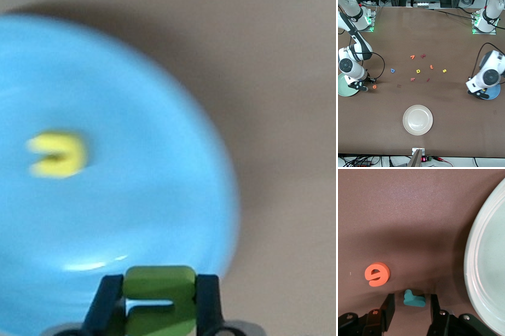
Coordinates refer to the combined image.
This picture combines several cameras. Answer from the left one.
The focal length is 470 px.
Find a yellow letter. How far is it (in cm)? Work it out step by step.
Position in the image: (57, 155)
Edge pixels: (38, 154), (87, 154)
Size in the image = 87 − 38 = 49 px
Real size ≈ 2.7 cm
Depth = focal length × real size / size in the image = 470 × 2.7 / 49 = 25.9 cm
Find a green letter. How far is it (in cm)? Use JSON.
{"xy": [162, 284], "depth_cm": 14.8}
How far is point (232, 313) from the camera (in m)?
0.291
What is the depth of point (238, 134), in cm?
23.8
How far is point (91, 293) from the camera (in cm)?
28.0
